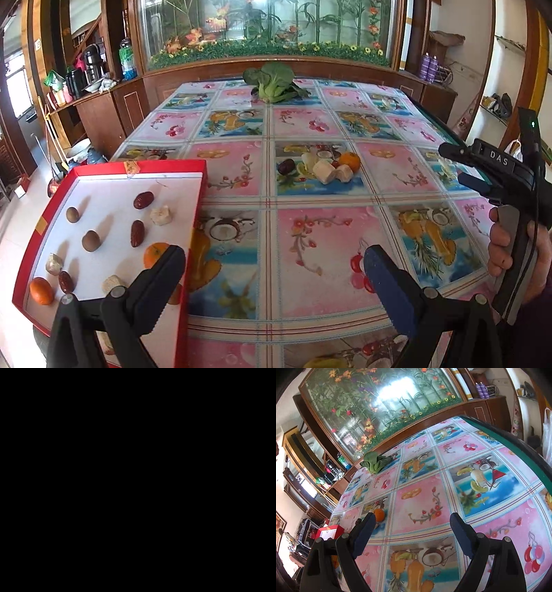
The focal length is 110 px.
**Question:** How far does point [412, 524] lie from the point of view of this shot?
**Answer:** 19 cm

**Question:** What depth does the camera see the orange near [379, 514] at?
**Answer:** 22 cm

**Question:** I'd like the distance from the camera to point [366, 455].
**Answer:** 44 cm

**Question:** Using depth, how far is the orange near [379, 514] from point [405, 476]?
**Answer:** 14 cm

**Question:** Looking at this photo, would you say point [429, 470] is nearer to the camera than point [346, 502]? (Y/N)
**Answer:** Y

